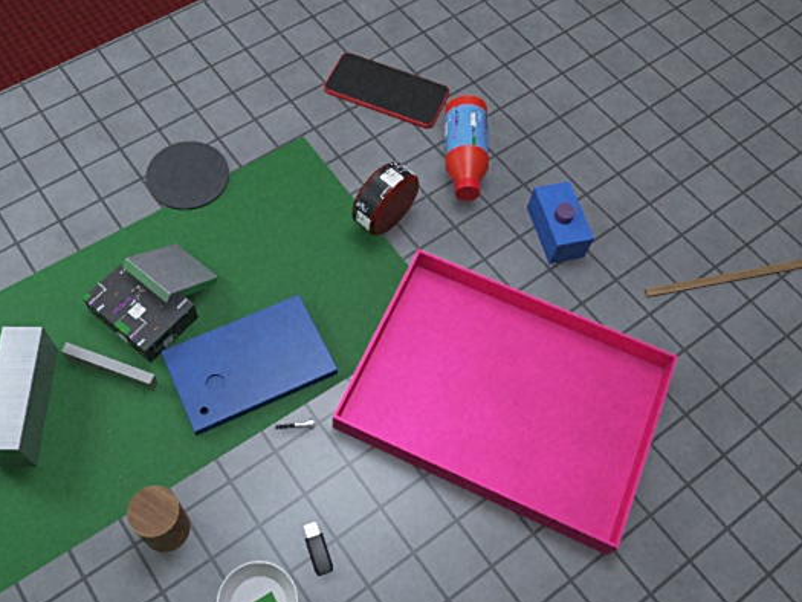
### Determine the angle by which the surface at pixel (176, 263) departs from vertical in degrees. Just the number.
52

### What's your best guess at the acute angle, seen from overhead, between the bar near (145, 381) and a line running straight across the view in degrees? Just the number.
19

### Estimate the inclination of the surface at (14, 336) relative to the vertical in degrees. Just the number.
90

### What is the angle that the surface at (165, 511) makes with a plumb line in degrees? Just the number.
90

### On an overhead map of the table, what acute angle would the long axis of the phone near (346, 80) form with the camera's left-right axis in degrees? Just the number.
22

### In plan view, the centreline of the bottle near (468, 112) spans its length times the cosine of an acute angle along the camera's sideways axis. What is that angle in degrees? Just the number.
89

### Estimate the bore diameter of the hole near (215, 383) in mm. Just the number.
20

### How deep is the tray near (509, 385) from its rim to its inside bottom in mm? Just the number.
31

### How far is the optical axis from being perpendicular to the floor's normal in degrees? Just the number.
62

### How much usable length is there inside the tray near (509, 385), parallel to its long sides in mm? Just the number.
297

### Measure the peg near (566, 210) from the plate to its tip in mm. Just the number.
12

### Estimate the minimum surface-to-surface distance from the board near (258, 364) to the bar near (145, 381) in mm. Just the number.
15

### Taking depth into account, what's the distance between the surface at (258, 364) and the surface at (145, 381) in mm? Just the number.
119

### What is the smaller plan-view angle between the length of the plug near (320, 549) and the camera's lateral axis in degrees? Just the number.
69

